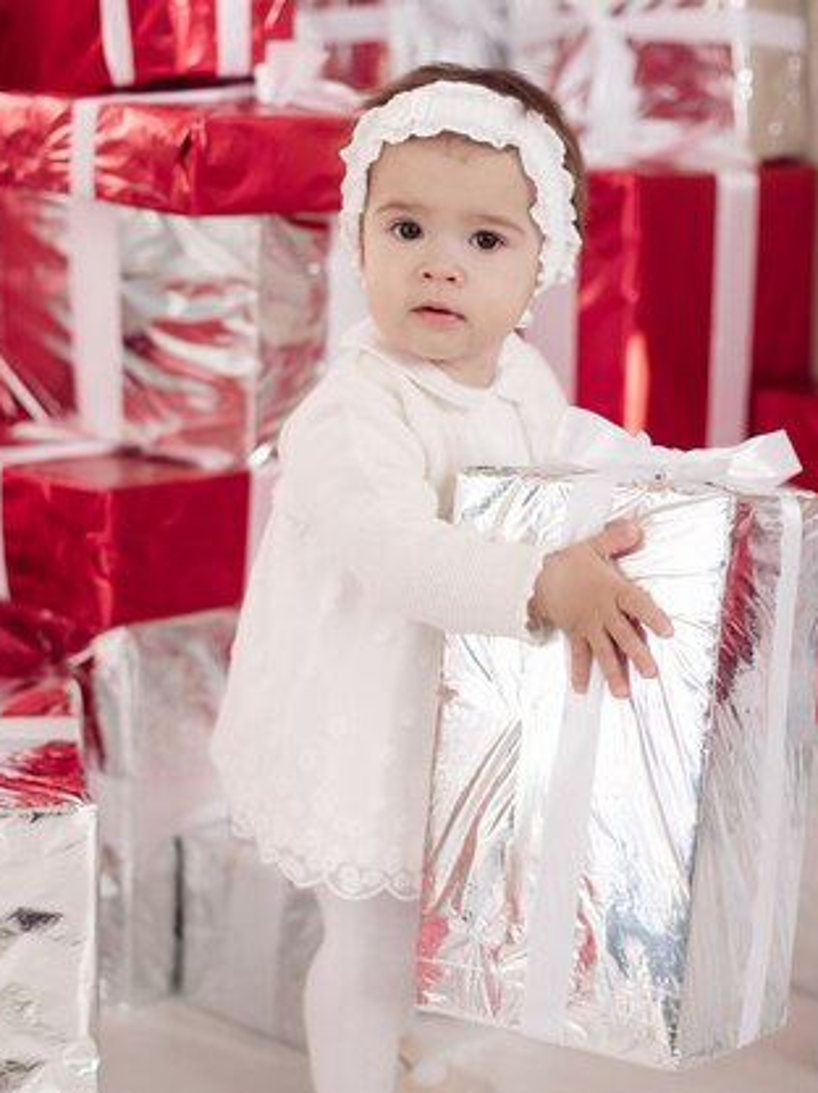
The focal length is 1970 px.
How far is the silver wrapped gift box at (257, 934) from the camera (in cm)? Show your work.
Endpoints: (224, 822), (220, 1017)
True span ≈ 16.3 cm
Span in the image = √((224 - 220)² + (1017 - 822)²) = 195 px
Distance from the camera = focal length · true span / span in the image = 1970 · 16.3 / 195 = 164.7 cm
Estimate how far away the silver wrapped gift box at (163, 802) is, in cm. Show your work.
Endpoints: (156, 620), (156, 998)
True span ≈ 32.0 cm
Span in the image = 998 - 620 = 378 px
Distance from the camera = focal length · true span / span in the image = 1970 · 32.0 / 378 = 166.8 cm
